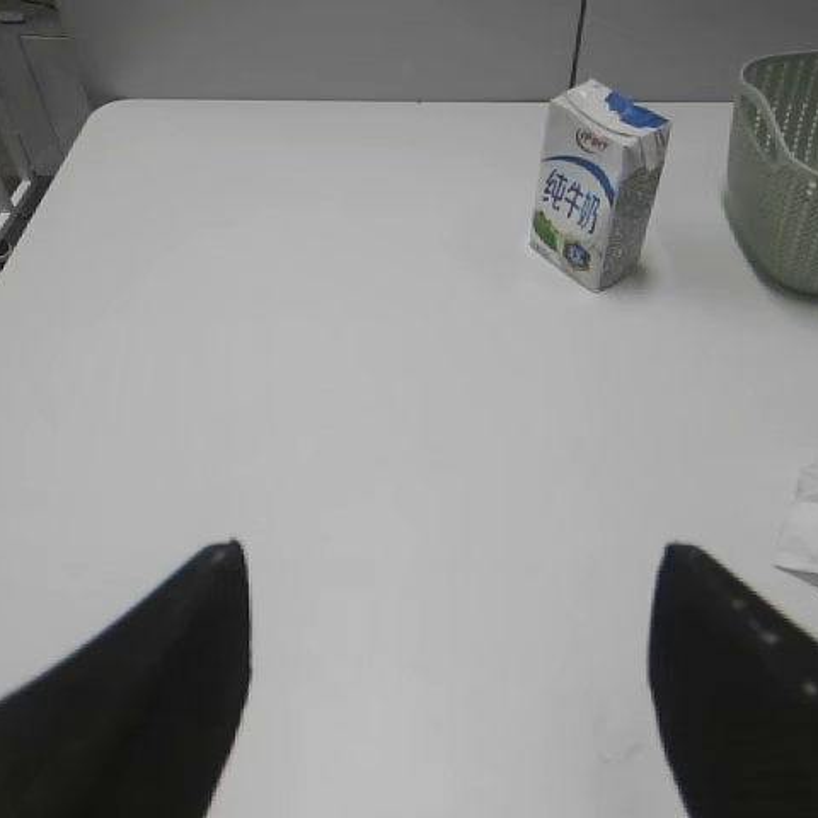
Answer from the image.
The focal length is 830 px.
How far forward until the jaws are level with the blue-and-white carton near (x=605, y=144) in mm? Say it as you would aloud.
Three hundred seventy-eight millimetres
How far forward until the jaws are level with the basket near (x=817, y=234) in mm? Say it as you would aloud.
Three hundred seventy-four millimetres
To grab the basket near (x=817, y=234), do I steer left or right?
Right
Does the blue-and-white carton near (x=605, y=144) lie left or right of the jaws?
Right
